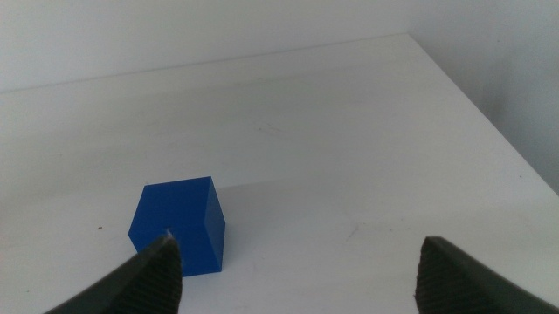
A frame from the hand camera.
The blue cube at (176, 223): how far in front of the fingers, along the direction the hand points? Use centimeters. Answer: 12.1 centimeters
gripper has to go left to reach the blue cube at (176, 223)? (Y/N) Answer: Y
